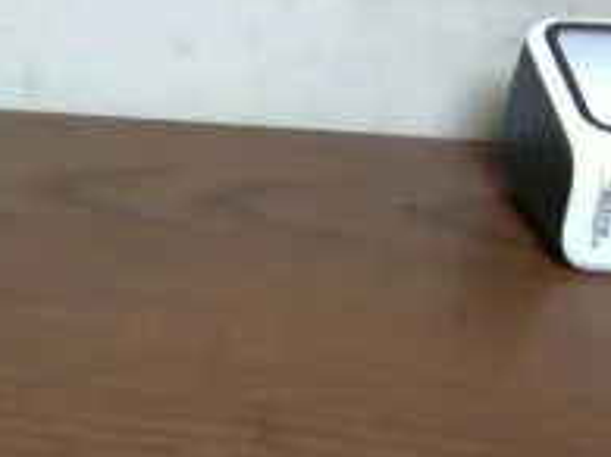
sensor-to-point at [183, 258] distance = 482 mm
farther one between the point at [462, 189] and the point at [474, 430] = the point at [462, 189]
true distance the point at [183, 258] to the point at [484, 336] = 137 mm
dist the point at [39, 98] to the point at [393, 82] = 212 mm
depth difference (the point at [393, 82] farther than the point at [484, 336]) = 172 mm
